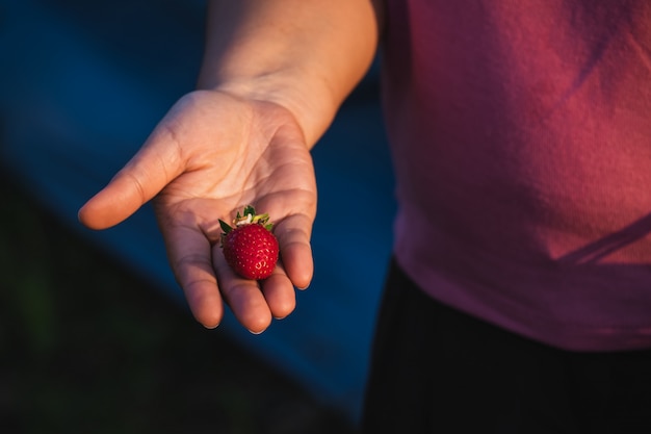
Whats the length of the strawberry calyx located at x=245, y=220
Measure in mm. about 25mm
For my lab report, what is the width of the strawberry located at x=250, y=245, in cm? about 2.6cm
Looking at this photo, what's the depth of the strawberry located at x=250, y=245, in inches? about 23.4in
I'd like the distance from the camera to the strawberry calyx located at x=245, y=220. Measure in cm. about 63.7cm
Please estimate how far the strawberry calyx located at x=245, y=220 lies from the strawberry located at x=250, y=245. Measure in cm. about 4.4cm
